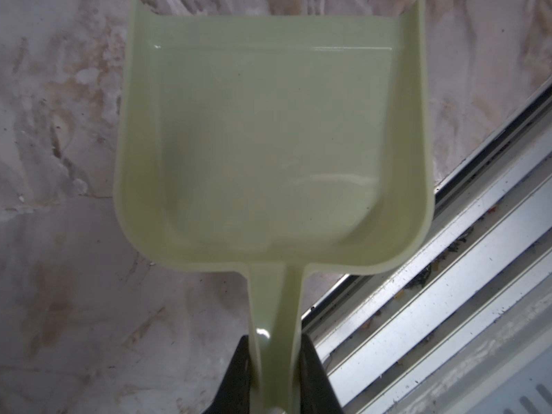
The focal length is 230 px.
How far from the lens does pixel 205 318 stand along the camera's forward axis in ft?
0.434

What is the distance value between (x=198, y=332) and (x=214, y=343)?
1.1 centimetres

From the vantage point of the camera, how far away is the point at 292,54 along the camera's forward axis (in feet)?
0.387

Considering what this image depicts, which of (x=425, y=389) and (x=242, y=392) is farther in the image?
(x=425, y=389)

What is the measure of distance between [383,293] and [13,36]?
235 millimetres

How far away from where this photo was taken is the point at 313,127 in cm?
11.5

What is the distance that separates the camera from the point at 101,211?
0.129 meters

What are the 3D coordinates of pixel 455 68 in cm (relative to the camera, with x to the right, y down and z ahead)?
(8.9, -6.4, 12.0)

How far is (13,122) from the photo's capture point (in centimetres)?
12.6

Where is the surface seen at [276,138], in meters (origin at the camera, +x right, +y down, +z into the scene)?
(0.000, -0.030, 0.114)

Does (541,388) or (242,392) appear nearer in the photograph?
(242,392)

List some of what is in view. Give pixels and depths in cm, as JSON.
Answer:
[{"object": "pale green dustpan", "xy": [268, 143], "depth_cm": 11.4}]

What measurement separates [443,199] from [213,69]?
13.5 centimetres

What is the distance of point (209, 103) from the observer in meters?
0.115

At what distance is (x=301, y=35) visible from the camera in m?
0.118

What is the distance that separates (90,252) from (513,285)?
0.780 ft

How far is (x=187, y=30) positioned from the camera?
0.381 feet
